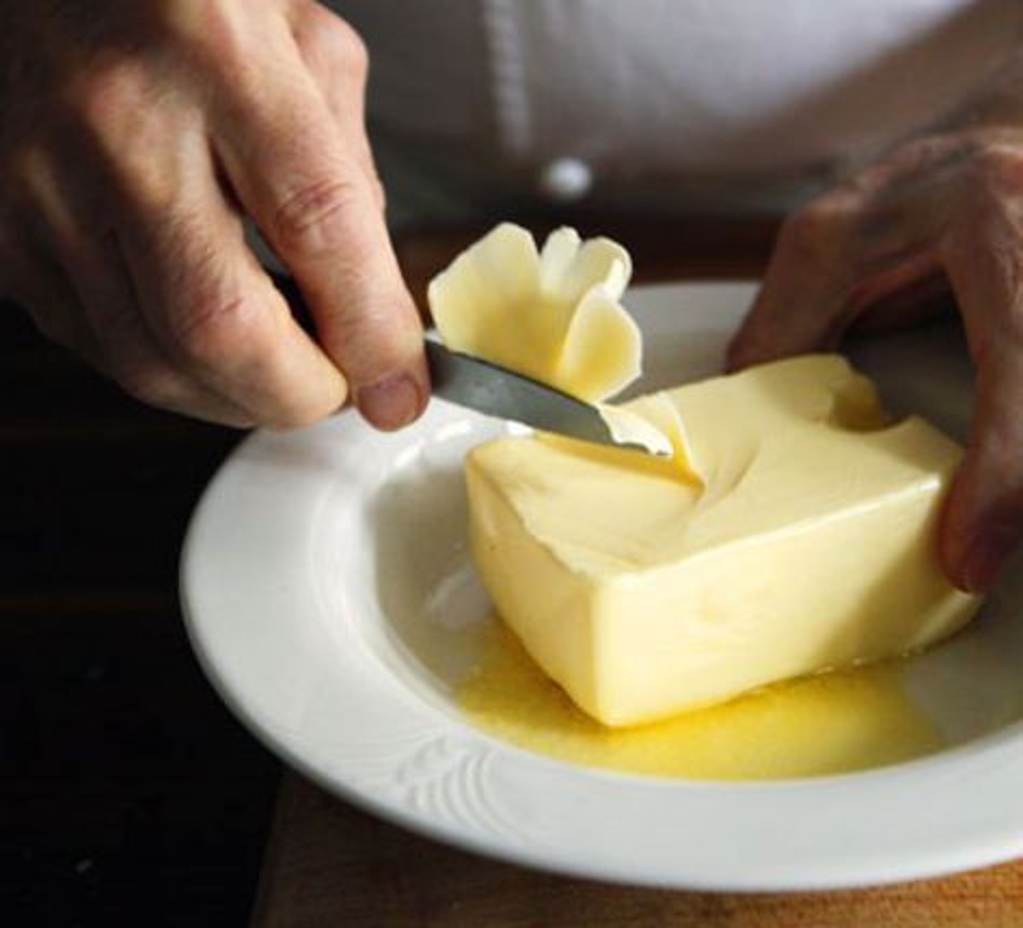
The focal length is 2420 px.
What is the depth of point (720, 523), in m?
0.500
